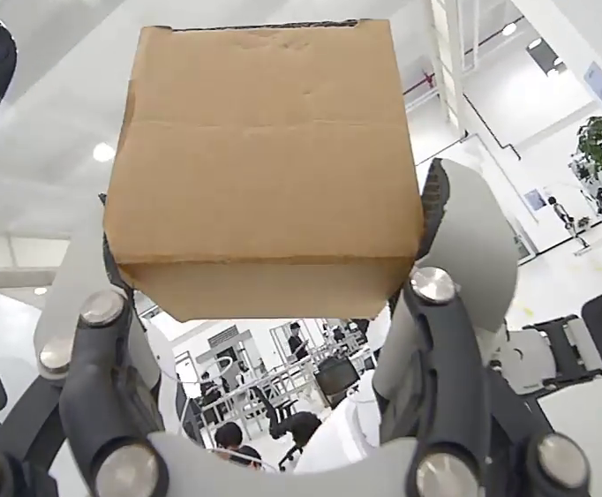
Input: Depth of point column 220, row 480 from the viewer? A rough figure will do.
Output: Around 6 centimetres.
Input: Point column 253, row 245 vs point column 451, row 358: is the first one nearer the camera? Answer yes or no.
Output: No
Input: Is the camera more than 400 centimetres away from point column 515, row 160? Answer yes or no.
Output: Yes
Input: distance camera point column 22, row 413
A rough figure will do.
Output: Depth: 8 centimetres.
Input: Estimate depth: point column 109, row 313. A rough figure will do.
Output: Maybe 9 centimetres.
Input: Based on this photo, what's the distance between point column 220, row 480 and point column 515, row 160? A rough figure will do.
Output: 762 centimetres or so.
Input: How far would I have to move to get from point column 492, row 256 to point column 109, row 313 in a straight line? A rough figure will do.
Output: Looks like 8 centimetres.
